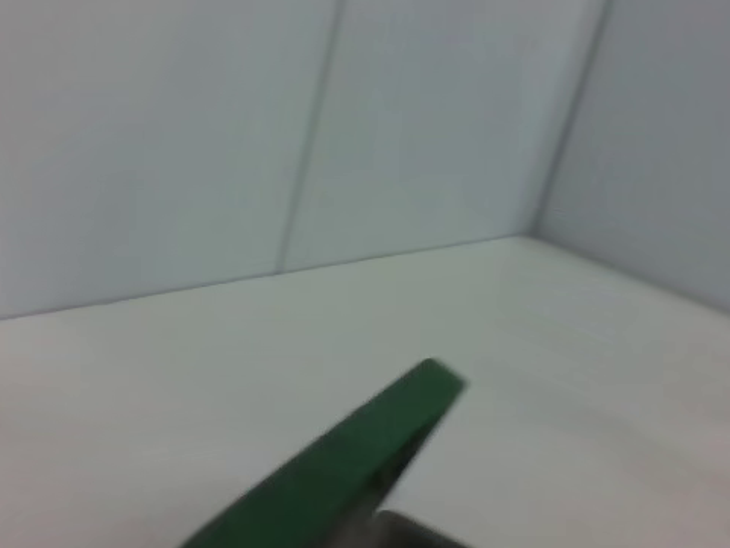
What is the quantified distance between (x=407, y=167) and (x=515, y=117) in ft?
0.522

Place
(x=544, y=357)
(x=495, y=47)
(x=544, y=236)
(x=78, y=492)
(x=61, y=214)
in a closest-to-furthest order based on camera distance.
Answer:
(x=78, y=492) → (x=61, y=214) → (x=544, y=357) → (x=495, y=47) → (x=544, y=236)

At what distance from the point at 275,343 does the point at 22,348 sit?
13.6 centimetres

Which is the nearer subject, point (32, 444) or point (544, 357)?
point (32, 444)

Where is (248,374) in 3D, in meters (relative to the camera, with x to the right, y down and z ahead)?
(-0.058, 0.050, 0.453)

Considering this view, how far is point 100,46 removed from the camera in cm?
41.6

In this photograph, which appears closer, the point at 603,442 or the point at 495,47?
the point at 603,442

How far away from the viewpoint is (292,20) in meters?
0.515

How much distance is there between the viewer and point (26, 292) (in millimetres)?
436

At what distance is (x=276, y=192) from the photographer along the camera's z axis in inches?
22.22

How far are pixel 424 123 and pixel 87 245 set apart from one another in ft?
0.985

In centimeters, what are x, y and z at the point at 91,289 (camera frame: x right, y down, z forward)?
(-14.1, 0.8, 47.0)

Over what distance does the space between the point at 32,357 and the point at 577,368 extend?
33.8 centimetres

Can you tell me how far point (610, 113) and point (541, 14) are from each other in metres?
0.146

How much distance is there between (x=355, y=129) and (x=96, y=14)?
9.08 inches

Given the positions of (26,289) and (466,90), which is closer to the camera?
(26,289)

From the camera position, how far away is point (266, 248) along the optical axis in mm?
580

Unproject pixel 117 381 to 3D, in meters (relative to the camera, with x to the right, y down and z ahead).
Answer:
(-0.111, 0.048, 0.410)

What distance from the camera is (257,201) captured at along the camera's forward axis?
0.552m

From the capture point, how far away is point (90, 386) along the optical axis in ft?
1.307

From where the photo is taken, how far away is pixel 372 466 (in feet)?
0.772

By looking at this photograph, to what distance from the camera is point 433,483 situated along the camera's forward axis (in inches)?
15.86

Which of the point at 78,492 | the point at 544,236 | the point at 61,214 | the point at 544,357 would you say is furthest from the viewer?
the point at 544,236
